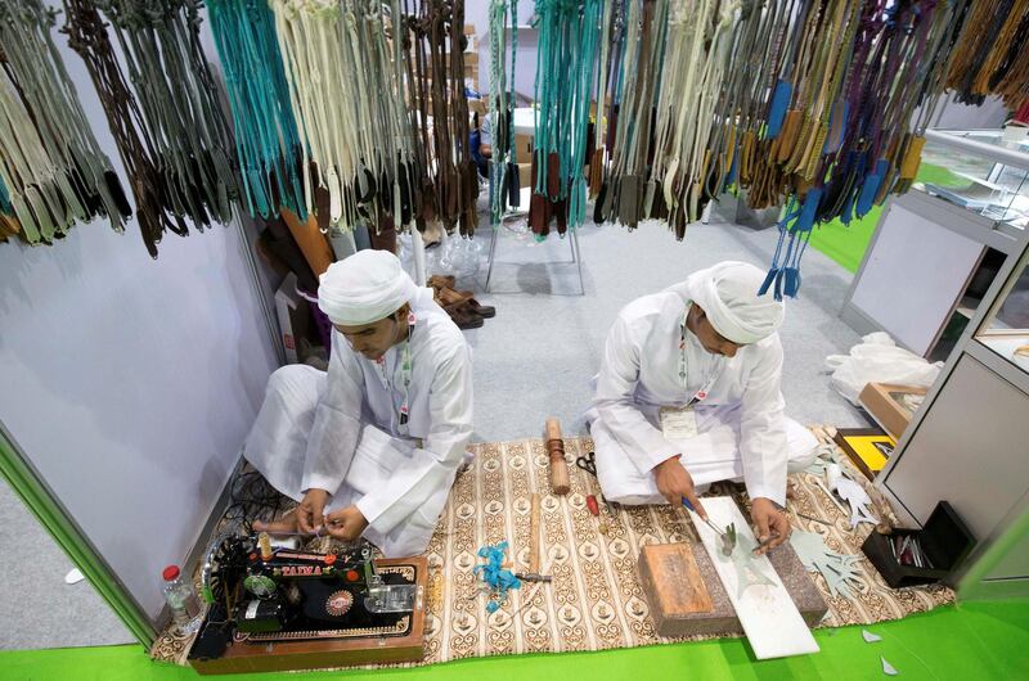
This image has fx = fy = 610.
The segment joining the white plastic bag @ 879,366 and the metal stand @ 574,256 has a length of 141.3 cm.
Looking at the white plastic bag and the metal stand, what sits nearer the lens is the white plastic bag.
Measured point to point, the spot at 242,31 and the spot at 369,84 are 16.4 cm apart.
